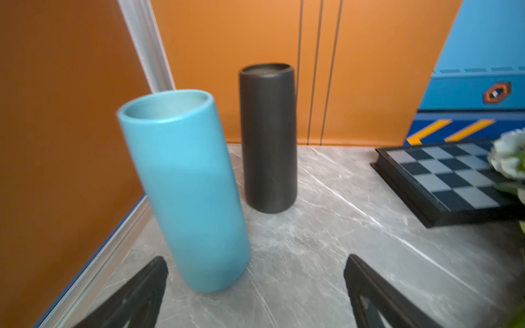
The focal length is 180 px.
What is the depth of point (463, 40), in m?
0.349
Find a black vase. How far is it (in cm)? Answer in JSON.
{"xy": [267, 81], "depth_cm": 20.8}
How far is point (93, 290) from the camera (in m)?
0.248
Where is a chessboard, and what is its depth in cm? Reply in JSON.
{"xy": [442, 176], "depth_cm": 30.7}
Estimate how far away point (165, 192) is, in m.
0.144
